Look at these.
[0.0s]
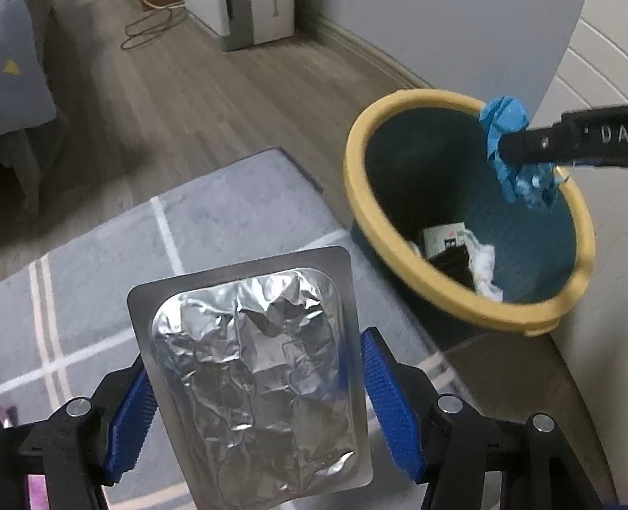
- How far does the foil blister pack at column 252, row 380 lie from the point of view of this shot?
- 9.2cm
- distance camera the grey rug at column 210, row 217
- 26.9cm
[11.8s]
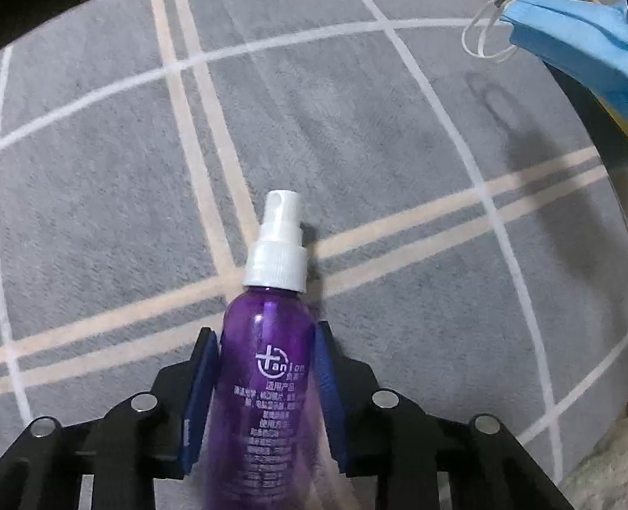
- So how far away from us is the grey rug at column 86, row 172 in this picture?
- 13.5cm
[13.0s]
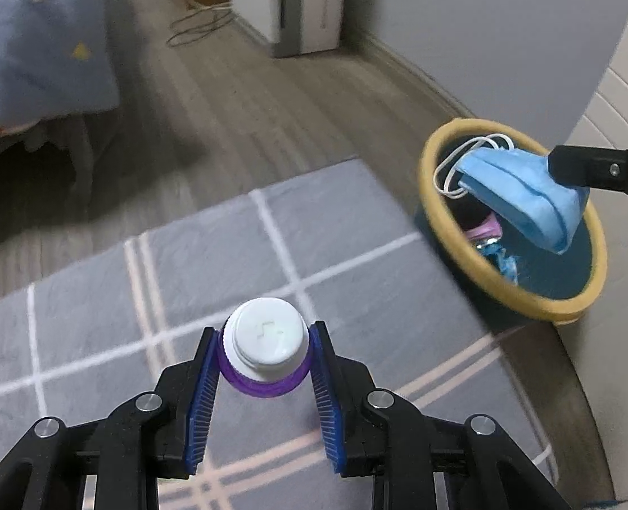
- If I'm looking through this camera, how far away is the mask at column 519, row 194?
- 14.7cm
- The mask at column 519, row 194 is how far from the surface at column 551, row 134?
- 59.7cm
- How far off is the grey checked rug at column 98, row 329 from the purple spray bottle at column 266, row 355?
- 23.3cm
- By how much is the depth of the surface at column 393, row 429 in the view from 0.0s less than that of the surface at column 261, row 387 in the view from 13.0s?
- 2.6cm
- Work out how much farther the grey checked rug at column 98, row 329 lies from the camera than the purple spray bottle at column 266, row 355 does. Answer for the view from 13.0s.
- 15.6cm
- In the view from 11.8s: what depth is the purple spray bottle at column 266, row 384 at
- 10.4cm
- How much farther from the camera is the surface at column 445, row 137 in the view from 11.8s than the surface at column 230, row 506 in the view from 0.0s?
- 7.4cm
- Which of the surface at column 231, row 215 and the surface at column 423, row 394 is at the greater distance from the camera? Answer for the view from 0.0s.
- the surface at column 231, row 215
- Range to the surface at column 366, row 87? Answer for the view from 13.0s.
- 85.4cm
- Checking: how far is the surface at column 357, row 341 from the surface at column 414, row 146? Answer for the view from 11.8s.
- 9.7cm
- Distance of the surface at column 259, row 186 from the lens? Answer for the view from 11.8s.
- 14.6cm
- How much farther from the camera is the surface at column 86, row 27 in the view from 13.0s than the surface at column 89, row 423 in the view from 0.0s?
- 32.2cm
